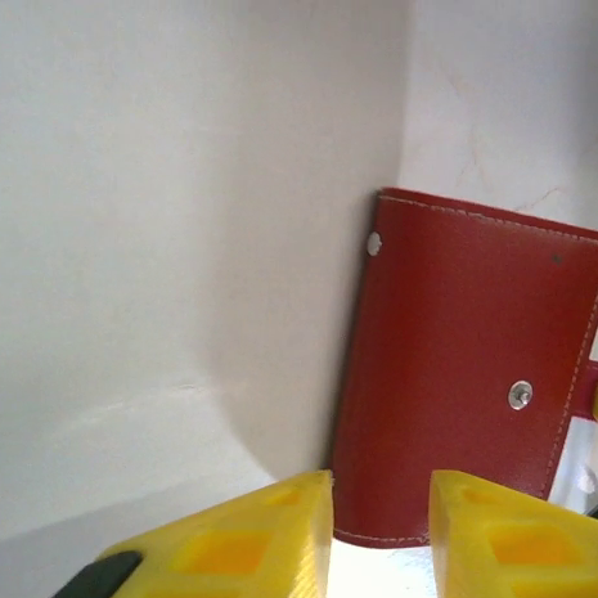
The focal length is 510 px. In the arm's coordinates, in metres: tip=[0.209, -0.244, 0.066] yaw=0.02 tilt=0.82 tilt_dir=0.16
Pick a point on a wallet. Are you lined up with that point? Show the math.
Wallet: at (475, 373)
Spot straight below the gripper: (235, 402)
Gap right in the picture ≈ 0.060 m
Gap up in the picture ≈ -0.004 m
Picture right, in the arm's axes = (cos(yaw), sin(yaw)) = (cos(0.02), sin(0.02)) = (1.000, 0.020)
Picture up, in the arm's axes = (-sin(yaw), cos(yaw)) = (-0.020, 1.000)
Move = gap right · picture right + gap up · picture up = 0.060 · (1.000, 0.020) + (-0.004) · (-0.020, 1.000) = (0.060, -0.003) m
New position = tip + move = (0.209, -0.244) + (0.060, -0.003) = (0.269, -0.247) m
Distance to move = √(0.060² + (-0.003)²) = 0.060 m
Lined up (within 0.02 m)? 0.060 ≥ 0.02, so no
